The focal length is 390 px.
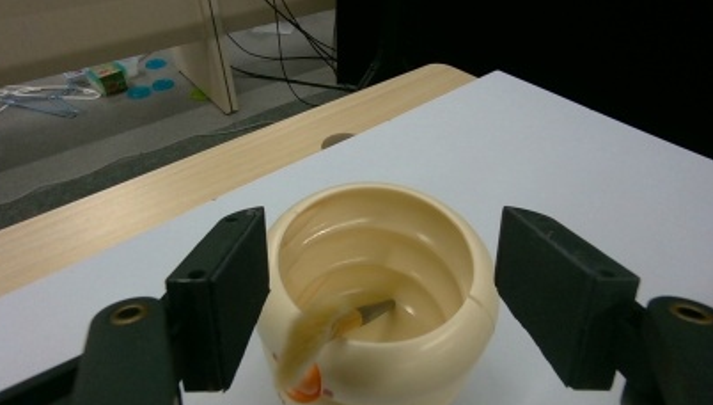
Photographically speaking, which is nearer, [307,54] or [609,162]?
[609,162]

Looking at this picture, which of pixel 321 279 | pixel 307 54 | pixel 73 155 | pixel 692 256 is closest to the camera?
pixel 321 279

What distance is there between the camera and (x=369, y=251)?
0.201 metres

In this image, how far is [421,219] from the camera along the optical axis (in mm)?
180

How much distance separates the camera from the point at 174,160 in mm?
1442

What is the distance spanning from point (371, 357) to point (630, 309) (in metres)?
0.076

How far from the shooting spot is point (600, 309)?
2.69 inches

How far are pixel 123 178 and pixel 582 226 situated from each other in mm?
1470

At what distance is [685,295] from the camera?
257 millimetres

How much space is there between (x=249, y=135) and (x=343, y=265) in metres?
0.267

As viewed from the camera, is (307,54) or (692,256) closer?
(692,256)

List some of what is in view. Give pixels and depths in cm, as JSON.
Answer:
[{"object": "jar", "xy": [382, 286], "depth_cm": 21.6}]

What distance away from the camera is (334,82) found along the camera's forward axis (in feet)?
6.210

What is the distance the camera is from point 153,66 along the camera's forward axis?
78.87 inches

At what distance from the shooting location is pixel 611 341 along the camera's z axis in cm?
7.0

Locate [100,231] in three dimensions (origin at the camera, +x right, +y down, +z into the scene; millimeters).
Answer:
(-213, 24, 314)

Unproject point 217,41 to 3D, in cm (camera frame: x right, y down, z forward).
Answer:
(-53.7, -61.9, 147.0)

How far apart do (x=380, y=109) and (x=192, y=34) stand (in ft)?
4.077
